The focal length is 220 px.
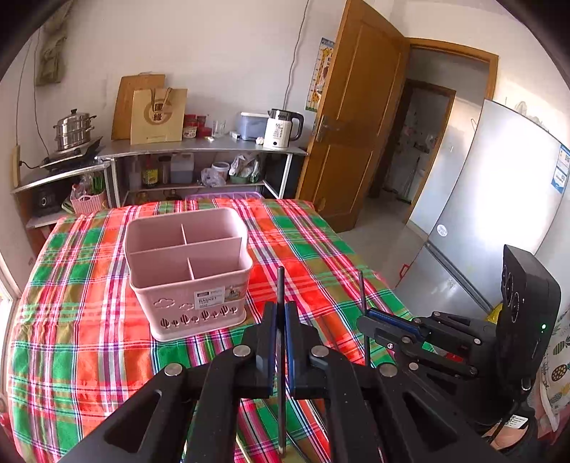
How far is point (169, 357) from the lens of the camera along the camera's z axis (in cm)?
22.6

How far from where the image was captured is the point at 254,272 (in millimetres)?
399

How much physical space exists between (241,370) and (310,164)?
141.6 centimetres

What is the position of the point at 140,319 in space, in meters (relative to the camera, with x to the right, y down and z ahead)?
(-0.214, 0.125, 0.257)

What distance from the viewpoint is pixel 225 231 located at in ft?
1.01

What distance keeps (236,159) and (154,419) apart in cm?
150.2

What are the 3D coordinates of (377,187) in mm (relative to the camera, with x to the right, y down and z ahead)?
(1434, -699, 3188)

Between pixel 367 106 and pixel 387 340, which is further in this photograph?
pixel 367 106

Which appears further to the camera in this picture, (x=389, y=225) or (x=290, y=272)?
(x=389, y=225)

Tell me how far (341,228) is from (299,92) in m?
1.27

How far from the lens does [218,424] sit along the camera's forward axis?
0.134ft

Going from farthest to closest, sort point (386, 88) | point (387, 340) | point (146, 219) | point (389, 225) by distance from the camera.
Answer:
1. point (389, 225)
2. point (386, 88)
3. point (146, 219)
4. point (387, 340)

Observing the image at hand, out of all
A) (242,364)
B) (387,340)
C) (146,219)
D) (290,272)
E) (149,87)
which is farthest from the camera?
(149,87)

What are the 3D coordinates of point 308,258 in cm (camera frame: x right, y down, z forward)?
(5.1, 5.8, 46.9)

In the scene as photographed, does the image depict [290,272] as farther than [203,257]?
Yes

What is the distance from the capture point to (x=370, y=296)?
0.40m

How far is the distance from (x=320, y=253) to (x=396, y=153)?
134.20 inches

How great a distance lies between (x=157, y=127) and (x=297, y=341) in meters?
1.32

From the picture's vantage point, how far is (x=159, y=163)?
48.29 inches

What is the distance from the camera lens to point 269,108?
146.5 centimetres

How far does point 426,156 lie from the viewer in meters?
3.19

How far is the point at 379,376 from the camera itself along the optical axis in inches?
2.33

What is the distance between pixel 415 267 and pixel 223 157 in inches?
55.72
